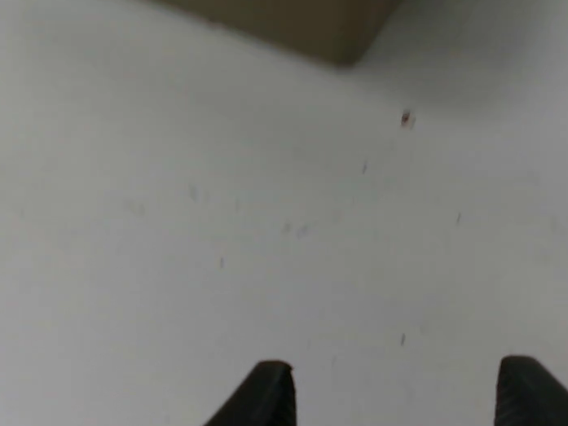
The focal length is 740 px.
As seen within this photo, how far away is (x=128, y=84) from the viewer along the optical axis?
1.536ft

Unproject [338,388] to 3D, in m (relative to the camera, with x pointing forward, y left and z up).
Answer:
(0.335, -0.025, -0.080)

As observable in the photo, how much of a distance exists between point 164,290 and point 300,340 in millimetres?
72

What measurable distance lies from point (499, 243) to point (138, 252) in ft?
0.617

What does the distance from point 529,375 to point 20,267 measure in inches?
12.73

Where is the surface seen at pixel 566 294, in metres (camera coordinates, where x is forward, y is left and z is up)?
(0.365, -0.144, -0.042)

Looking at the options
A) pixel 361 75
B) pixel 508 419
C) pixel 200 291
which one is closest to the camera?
pixel 508 419

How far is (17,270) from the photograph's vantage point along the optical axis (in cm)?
38.1

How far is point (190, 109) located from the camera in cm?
45.4

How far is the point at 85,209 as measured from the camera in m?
0.405

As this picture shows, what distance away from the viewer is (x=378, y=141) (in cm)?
43.6

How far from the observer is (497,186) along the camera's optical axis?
413mm

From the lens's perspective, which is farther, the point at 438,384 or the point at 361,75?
the point at 361,75

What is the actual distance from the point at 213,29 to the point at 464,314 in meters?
0.260

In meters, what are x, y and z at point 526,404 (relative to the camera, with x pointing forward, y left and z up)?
(0.093, -0.031, -0.025)

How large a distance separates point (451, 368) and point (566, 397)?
0.835 ft

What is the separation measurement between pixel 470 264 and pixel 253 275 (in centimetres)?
11.3

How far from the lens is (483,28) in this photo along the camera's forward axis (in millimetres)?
507

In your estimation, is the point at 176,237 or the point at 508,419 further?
the point at 176,237

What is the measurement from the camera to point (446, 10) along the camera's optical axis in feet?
1.706

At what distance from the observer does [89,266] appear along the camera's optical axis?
1.251ft

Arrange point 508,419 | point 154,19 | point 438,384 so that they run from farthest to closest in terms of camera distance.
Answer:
point 154,19 > point 438,384 > point 508,419
